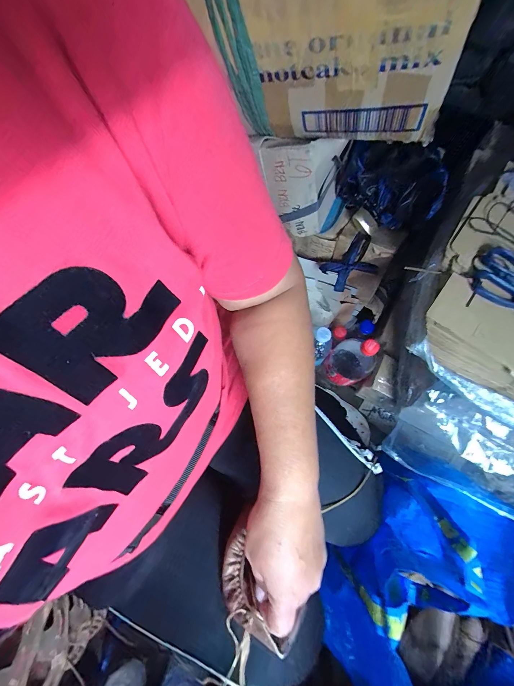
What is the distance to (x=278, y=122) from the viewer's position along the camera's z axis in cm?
39.9

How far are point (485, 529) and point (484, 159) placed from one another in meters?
0.638

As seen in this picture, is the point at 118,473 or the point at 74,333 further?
the point at 118,473

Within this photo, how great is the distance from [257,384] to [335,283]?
1.368 ft

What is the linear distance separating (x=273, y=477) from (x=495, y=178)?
575mm

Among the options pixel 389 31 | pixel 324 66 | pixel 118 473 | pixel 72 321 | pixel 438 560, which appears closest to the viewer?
pixel 72 321

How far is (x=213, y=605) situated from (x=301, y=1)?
2.043ft

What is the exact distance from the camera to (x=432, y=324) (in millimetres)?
354

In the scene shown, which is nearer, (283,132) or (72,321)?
(72,321)

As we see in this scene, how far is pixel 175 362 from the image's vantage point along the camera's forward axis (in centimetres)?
15.2

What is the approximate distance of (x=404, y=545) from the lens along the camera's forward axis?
0.343 m

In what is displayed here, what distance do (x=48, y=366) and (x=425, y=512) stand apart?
51.0cm

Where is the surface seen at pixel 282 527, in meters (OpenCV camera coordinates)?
(0.021, 0.156, 0.227)

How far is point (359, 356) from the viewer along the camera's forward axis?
65.6 cm

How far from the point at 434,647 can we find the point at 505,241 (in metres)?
0.666

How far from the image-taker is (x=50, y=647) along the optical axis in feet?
1.529

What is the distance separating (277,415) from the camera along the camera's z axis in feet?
0.797

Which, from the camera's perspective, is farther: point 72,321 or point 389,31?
point 389,31

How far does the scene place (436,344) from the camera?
36.2cm

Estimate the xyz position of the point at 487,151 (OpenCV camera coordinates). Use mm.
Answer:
(418, -348, 486)

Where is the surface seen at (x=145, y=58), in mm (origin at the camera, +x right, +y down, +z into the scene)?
(-46, -119, 112)

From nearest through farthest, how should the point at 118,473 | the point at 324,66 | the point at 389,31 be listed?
the point at 118,473 → the point at 389,31 → the point at 324,66

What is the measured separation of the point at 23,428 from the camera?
124 millimetres
